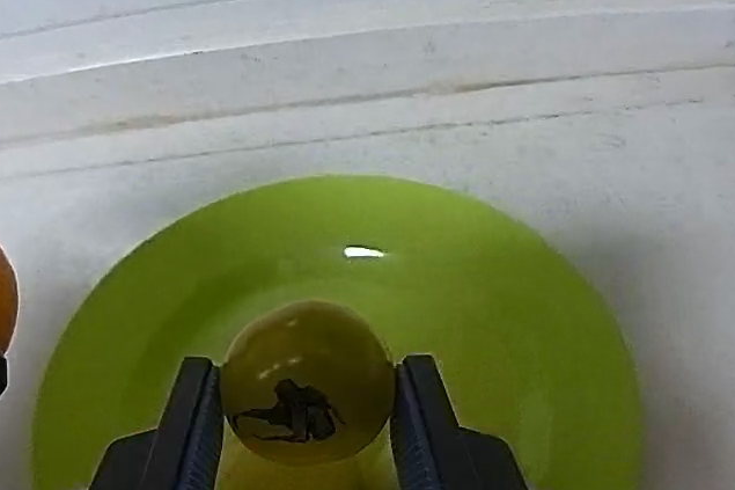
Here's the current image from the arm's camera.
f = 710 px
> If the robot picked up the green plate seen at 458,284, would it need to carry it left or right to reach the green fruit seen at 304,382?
left
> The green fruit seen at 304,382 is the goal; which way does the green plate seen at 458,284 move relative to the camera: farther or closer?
closer
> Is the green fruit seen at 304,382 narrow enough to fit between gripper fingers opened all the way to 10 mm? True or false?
false
